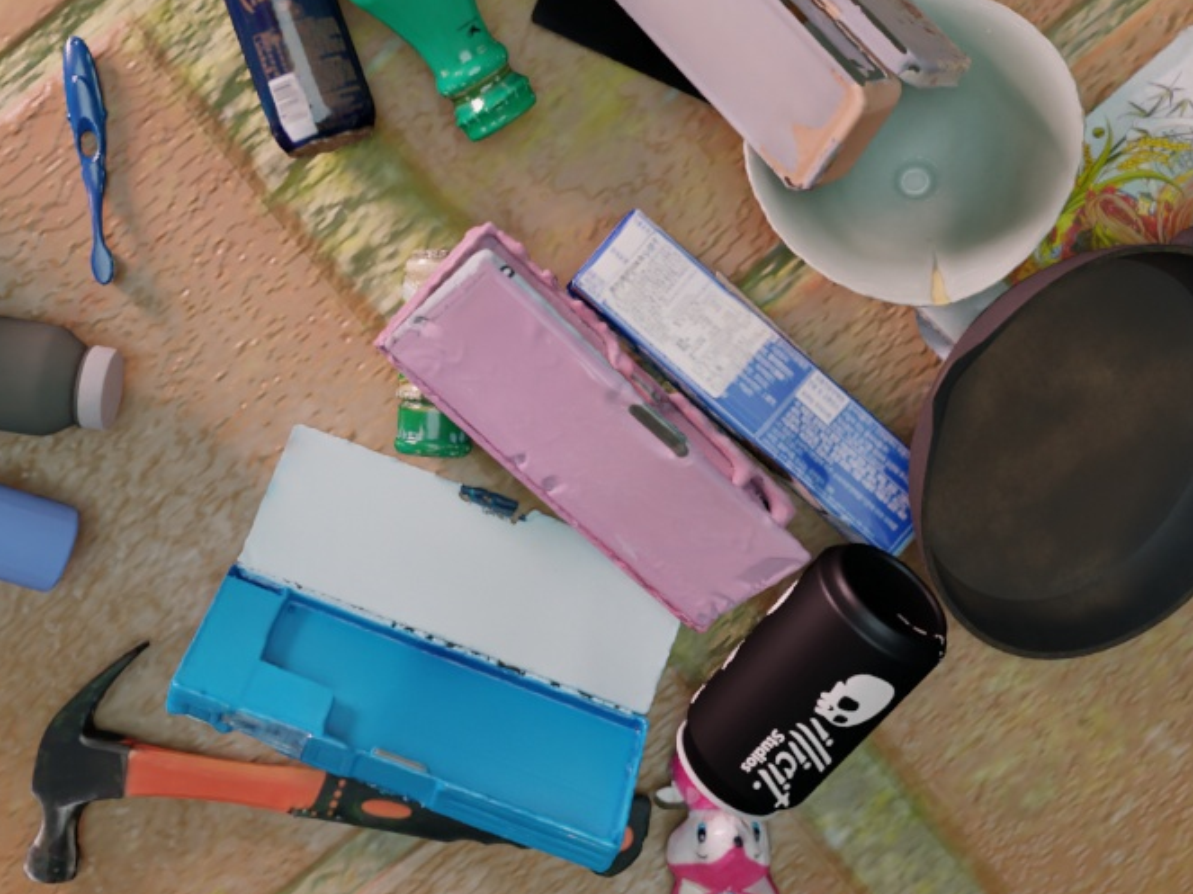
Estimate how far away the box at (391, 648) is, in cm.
89.0
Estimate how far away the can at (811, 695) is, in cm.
85.8
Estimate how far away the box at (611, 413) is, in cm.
83.3
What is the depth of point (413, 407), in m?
0.86
